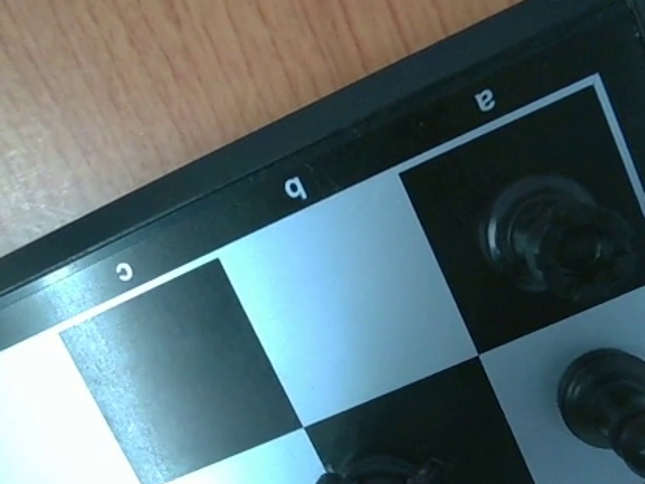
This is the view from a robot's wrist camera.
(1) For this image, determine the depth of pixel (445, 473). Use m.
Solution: I'd say 0.098 metres.
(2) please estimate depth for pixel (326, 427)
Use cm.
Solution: Roughly 10.0 centimetres.
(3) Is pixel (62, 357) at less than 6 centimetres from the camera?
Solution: nope
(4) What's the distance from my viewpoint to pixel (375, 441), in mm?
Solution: Around 99 millimetres.
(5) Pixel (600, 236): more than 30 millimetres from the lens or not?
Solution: yep
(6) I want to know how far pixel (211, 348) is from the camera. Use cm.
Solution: Around 10.1 centimetres.
